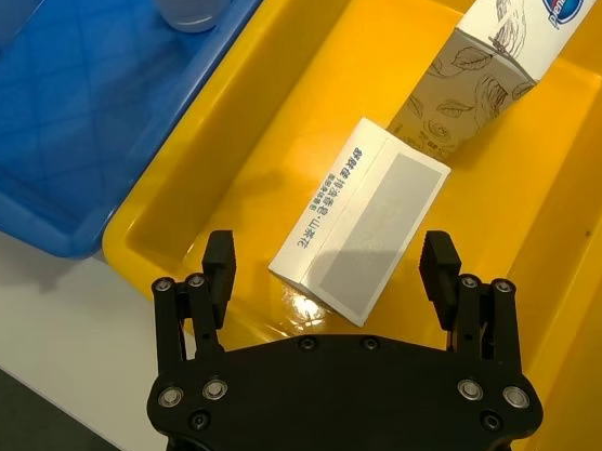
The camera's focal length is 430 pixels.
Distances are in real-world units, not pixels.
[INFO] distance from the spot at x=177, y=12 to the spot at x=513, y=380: 25.9 centimeters.
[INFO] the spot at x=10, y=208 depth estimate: 18.8 centimeters.
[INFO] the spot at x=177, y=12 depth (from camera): 25.6 centimeters.
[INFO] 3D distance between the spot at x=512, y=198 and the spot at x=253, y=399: 19.2 centimeters.
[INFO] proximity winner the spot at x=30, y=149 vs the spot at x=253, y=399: The spot at x=253, y=399.
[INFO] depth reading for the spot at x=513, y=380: 11.3 centimeters.
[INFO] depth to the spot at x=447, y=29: 25.7 centimeters.
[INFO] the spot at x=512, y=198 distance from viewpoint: 23.4 centimeters.
